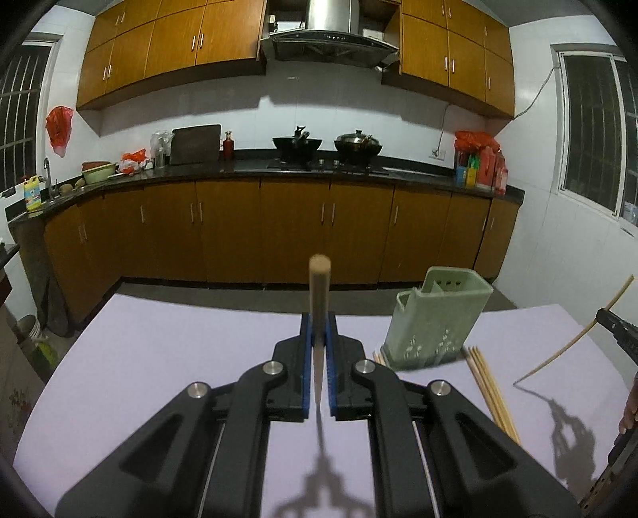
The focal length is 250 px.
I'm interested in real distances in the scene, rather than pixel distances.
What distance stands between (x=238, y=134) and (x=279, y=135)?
319 mm

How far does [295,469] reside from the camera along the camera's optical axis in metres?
0.196

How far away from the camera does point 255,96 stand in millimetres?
1500

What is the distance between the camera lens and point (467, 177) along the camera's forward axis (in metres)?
1.685

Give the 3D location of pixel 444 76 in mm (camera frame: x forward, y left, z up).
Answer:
(1186, -885, 1292)

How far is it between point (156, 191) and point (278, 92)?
44.45 inches

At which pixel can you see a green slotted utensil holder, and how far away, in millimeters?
(434, 318), 285 millimeters

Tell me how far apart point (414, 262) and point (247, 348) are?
4.822 ft

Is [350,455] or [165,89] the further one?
[165,89]

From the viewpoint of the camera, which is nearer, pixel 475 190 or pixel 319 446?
pixel 319 446

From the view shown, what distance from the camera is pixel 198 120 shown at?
152.0 cm

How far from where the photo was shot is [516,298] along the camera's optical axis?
1505 millimetres

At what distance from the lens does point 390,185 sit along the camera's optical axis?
134.4cm

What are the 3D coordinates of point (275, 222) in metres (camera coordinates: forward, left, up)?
(1.388, 0.245, 0.218)

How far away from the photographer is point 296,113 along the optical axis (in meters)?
1.597

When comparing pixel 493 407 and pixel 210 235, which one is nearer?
pixel 493 407

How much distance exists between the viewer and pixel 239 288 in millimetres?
1597

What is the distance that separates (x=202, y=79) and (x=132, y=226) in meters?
1.215
